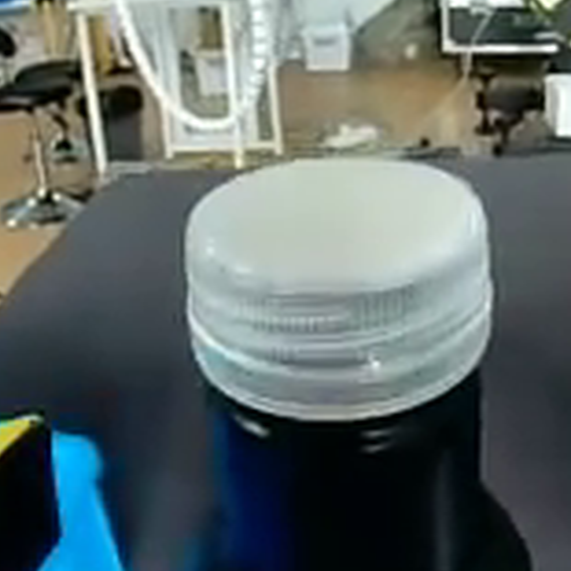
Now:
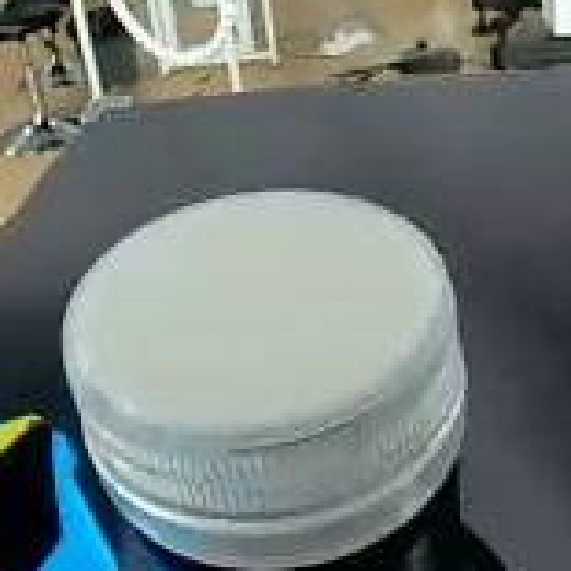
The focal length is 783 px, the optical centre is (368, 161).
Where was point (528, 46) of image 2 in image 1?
[530, 144]
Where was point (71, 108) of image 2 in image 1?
[75, 184]
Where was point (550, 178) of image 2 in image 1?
[550, 253]
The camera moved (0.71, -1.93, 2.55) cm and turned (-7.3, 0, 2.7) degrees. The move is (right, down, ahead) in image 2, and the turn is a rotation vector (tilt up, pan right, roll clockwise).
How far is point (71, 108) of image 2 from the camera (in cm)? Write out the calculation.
Same point in image 1: (75, 184)
Lens distortion: too large to triangulate
Depth ≈ 268.7 cm
